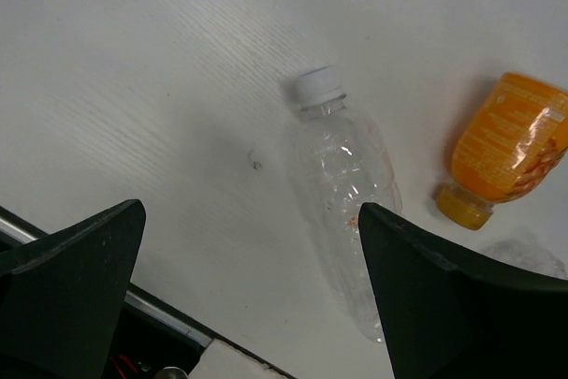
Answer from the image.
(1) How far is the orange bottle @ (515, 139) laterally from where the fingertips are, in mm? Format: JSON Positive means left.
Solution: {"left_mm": -175}
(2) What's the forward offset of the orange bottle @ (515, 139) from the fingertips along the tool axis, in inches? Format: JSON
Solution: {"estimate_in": 3.5}
